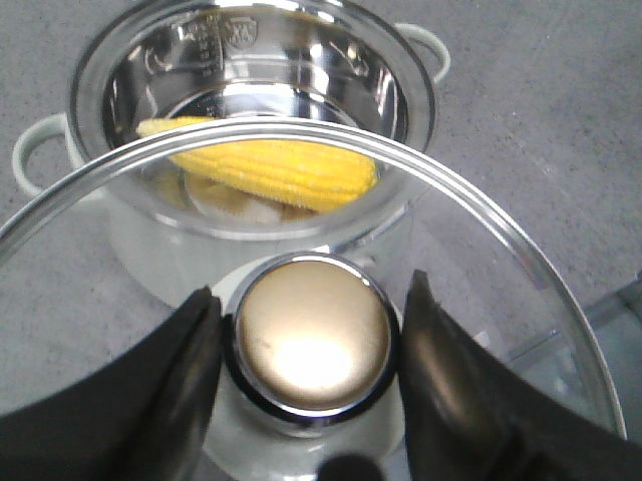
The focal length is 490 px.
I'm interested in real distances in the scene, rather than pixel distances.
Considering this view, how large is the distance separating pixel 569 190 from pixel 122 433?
49.6 centimetres

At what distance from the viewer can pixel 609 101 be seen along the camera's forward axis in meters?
0.56

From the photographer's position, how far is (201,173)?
0.35 meters

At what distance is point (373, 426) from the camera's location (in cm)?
11.9

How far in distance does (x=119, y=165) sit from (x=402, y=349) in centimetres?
13.1

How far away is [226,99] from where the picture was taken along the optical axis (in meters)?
0.44

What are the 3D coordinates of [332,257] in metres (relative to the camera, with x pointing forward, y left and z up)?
(0.125, -0.003, -0.010)

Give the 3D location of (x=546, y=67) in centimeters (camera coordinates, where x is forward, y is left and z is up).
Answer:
(58.8, -26.6, 17.9)

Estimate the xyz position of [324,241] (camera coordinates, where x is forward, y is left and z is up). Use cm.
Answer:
(27.1, -0.1, -1.3)

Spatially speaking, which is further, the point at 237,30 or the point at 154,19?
the point at 237,30

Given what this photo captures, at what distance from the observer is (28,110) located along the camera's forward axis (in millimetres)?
477

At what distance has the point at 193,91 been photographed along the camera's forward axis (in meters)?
0.42

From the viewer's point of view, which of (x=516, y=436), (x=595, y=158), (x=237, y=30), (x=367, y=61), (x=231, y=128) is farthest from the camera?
(x=595, y=158)

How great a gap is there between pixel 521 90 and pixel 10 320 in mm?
540

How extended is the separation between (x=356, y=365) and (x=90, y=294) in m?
0.33

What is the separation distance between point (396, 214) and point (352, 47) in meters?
0.17

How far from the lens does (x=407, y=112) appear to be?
1.090ft

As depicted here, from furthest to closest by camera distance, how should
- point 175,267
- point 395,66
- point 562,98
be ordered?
point 562,98 > point 395,66 > point 175,267

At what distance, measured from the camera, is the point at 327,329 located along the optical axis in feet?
0.38

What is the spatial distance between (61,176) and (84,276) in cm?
10.7

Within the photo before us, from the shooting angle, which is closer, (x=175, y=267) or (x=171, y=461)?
(x=171, y=461)

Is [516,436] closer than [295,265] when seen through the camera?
Yes

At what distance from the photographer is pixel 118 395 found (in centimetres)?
7.2
